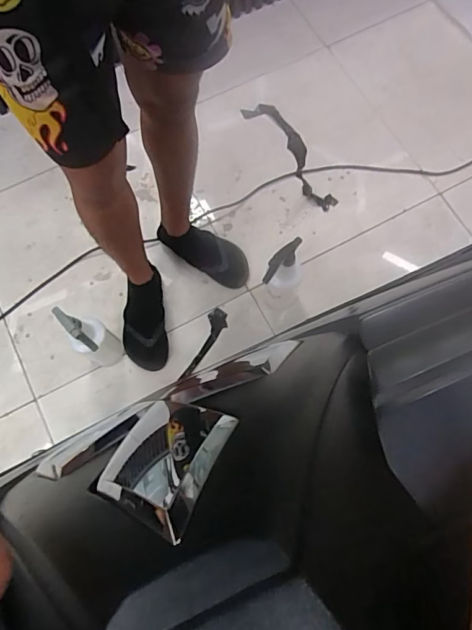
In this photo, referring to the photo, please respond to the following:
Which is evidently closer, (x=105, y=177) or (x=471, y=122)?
(x=105, y=177)

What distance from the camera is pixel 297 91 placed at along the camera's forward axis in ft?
4.473

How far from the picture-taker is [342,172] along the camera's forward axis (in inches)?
50.10

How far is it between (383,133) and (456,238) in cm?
37.7

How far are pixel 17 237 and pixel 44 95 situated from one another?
29.89 inches

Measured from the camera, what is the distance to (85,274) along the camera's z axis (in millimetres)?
1207

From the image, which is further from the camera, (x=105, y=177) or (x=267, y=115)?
(x=267, y=115)

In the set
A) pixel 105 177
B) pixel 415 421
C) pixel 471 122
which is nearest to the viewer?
pixel 415 421

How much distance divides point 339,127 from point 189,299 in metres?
0.683

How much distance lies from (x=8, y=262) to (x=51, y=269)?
11.4 centimetres

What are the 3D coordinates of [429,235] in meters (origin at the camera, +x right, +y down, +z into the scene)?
(0.522, -0.213, 1.219)

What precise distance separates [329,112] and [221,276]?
0.619 metres

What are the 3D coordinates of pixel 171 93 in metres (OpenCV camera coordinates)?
(-0.111, -0.384, 0.784)

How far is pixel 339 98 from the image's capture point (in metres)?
1.355

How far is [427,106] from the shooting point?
1335mm

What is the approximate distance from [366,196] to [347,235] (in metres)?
0.136

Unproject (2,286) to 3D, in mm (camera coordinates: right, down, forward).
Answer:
(-605, -73, 1170)

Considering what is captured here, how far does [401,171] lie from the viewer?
1.271m

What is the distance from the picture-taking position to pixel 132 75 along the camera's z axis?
76.1cm

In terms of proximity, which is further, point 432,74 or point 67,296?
point 432,74

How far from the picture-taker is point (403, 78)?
137.4 centimetres

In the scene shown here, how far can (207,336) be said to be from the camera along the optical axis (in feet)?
3.723

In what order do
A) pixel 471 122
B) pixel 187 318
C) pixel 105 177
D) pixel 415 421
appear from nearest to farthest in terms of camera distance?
pixel 415 421, pixel 105 177, pixel 187 318, pixel 471 122
